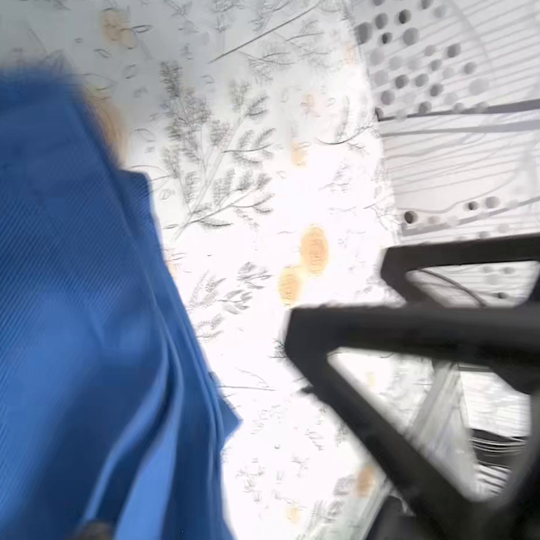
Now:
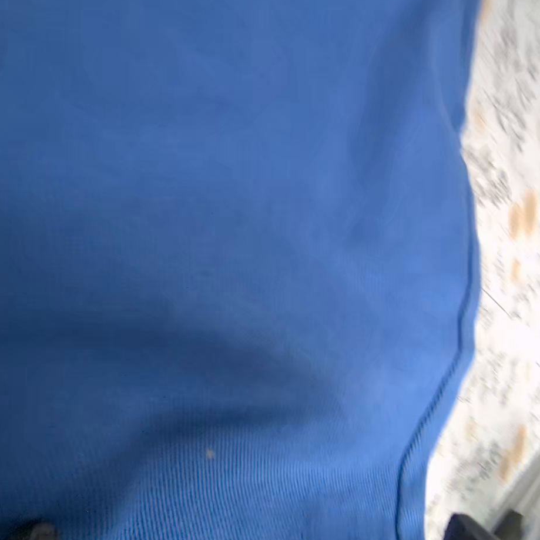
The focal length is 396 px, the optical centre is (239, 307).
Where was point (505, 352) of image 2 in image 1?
hidden
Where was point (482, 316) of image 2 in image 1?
[269, 421]
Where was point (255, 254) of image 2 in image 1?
out of view
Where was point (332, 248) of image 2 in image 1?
out of view
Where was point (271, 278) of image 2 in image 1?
out of view
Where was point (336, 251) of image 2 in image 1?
out of view
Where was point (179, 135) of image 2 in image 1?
out of view
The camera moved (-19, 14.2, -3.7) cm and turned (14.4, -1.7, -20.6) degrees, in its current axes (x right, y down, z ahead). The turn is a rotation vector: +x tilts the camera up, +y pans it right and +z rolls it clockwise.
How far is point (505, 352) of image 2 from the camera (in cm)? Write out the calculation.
In image 1: hidden, so can't triangulate
Estimated depth ≈ 33.8 cm
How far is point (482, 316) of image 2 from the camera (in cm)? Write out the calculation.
In image 1: (269, 421)
Lens distortion: small, but non-square pixels can throw off triangulation
Estimated depth ≈ 29.3 cm
